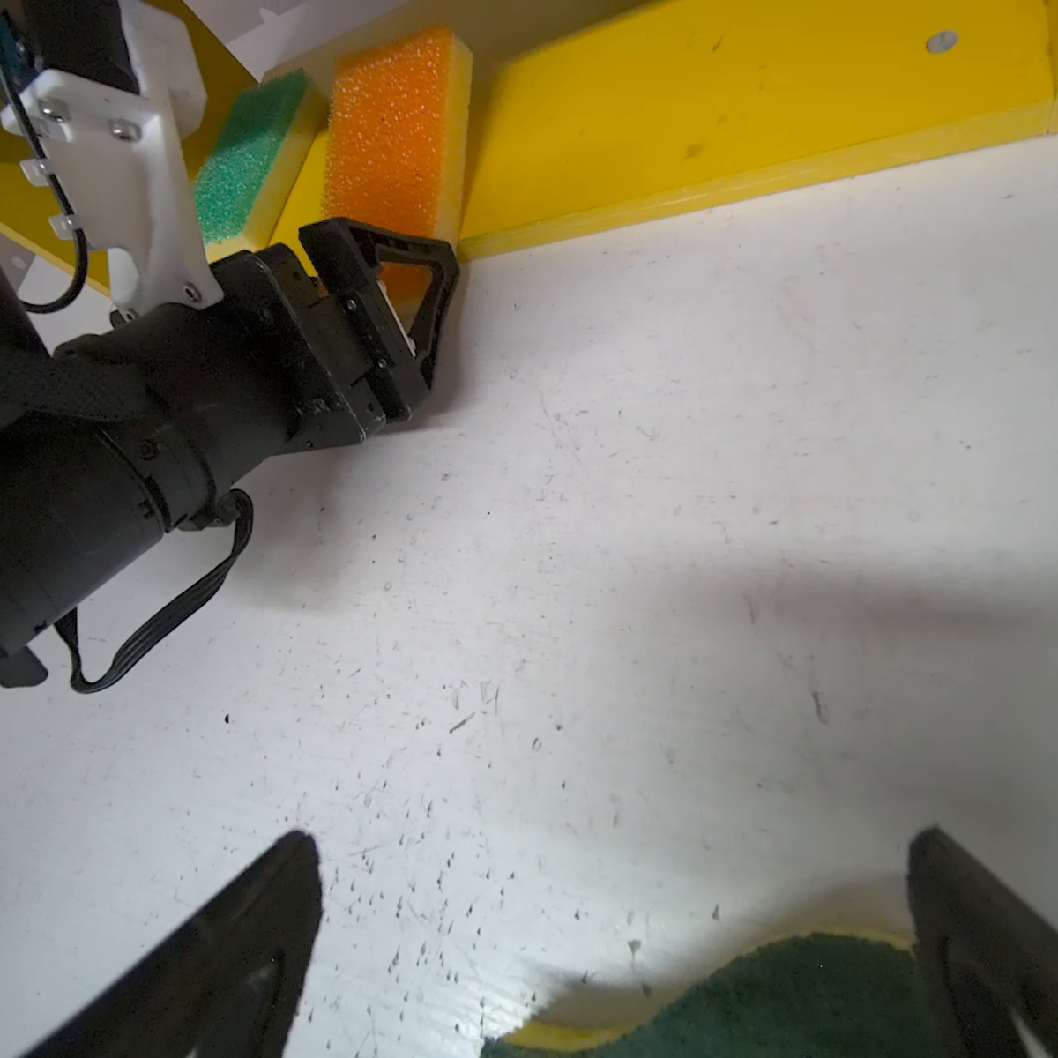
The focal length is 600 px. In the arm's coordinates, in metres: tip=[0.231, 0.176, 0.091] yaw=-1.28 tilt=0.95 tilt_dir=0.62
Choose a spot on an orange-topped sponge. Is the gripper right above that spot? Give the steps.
Orange-topped sponge: pixel (402, 85)
Going straight down, the gripper lands at: (732, 831)
Error right in the picture ≈ -0.121 m
Error up in the picture ≈ 0.299 m
Picture right, in the arm's axes = (cos(yaw), sin(yaw)) = (cos(-1.28), sin(-1.28)) = (0.287, -0.958)
Picture up, in the arm's axes = (-sin(yaw), cos(yaw)) = (0.958, 0.287)
Move = error right · picture right + error up · picture up = -0.121 · (0.287, -0.958) + 0.299 · (0.958, 0.287) = (0.252, 0.202) m
Target = tip + move = (0.231, 0.176) + (0.252, 0.202) = (0.483, 0.378) m
Distance to move = √(0.252² + 0.202²) = 0.323 m
Lined up (within 0.02 m)? 0.323 ≥ 0.02, so no
